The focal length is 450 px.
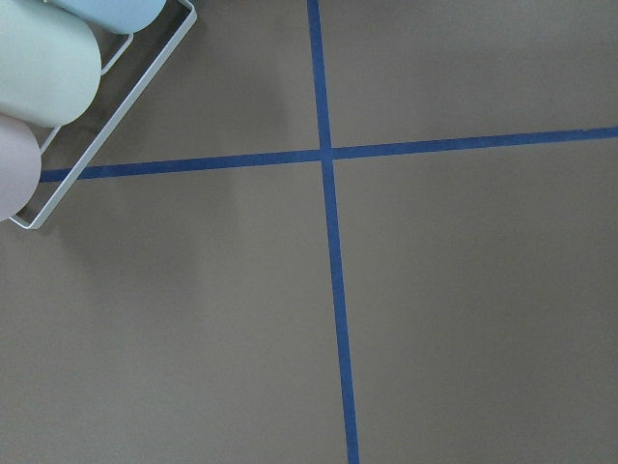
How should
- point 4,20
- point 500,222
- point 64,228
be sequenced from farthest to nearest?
point 500,222
point 64,228
point 4,20

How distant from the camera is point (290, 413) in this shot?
38.6 cm

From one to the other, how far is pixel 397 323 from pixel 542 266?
0.140 m

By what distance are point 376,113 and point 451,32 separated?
3.92 inches

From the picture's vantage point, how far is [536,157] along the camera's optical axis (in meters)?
0.401

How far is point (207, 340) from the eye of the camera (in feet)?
1.254

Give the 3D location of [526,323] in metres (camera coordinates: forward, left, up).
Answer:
(0.400, -0.194, -0.079)

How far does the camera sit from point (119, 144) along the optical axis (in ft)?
1.240

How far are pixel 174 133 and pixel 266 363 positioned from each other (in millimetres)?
211

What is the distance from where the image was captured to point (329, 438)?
38.8 centimetres

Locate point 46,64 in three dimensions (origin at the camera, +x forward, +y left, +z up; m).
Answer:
(0.260, 0.153, 0.099)

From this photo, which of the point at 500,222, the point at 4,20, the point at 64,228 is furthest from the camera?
the point at 500,222

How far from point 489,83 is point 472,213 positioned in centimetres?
11.6

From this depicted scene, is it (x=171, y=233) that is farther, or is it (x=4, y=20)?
(x=171, y=233)

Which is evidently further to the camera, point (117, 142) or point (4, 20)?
point (117, 142)

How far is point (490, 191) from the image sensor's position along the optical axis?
0.398m

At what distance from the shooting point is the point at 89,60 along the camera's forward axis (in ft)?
0.922

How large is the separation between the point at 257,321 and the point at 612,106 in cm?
37.3

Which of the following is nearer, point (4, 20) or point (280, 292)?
point (4, 20)

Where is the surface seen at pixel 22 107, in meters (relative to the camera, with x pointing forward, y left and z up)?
(0.266, 0.171, 0.076)

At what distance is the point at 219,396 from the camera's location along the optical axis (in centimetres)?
38.3

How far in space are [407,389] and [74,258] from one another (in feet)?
0.999

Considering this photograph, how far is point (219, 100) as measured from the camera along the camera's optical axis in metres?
0.383
